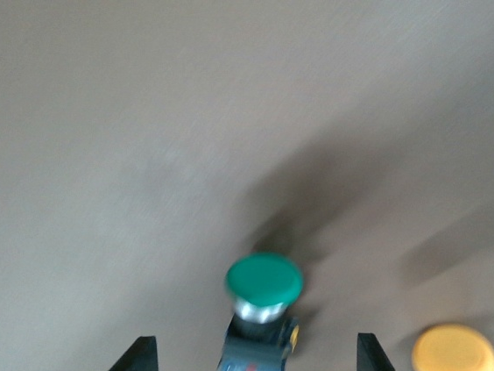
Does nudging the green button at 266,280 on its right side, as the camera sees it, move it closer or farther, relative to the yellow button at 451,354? Farther.
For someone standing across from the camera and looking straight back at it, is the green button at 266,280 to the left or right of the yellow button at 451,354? Right.
